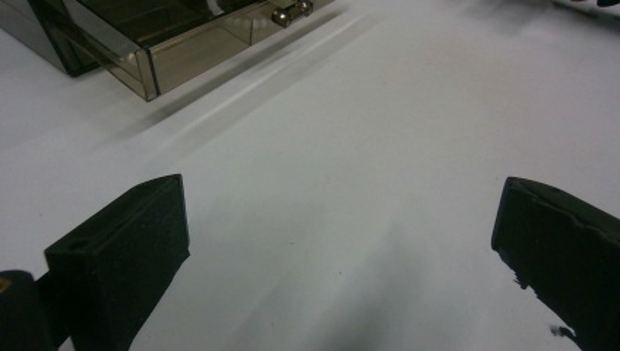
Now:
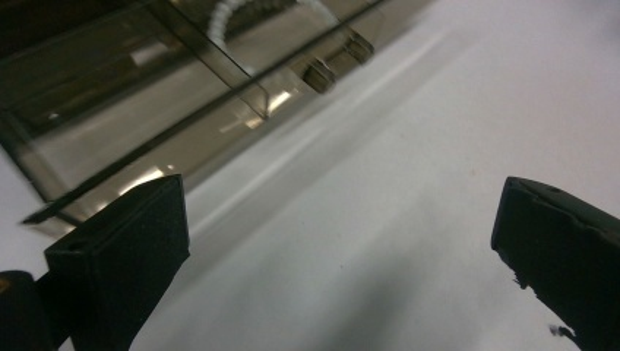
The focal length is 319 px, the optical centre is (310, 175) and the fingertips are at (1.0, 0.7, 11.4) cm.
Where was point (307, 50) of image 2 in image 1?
[271, 1]
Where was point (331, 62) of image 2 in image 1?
[287, 10]
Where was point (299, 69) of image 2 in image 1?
[268, 13]
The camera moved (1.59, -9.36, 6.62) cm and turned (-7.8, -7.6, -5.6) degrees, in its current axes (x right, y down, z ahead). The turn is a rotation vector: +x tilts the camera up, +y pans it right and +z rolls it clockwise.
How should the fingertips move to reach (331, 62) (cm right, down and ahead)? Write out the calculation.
Match in image 1: (287, 10)
Lens distortion: small
With the camera's turn undone = (287, 10) rotated by (7.8, 7.6, 5.6) degrees = (349, -50)
Parallax in y = -50 − 62 = -112 px
Pixels from centre = -50 − 175 = -225 px
Depth = (focal length × move down − pixels from centre × move ahead) / parallax = (319 × (-9.36) − (-225) × 6.62) / (-112) = (-2985.84 − (-1489.5)) / (-112) = -1496.34 / (-112) = 13.4 cm
Right of the camera = (x − centre x) × depth / focal length = (331 − 310) × 13.4 / 319 = 0.9 cm
Down from the camera = (y − centre y) × depth / focal length = (62 − 175) × 13.4 / 319 = -4.7 cm
From the fingertips = (right, down, depth) − fingertips = (0.9, -4.7, 13.4) − (1.0, 0.7, 11.4) = (-0.1, -5.4, 2.0) cm
Would closing now pinch that exact spot? no
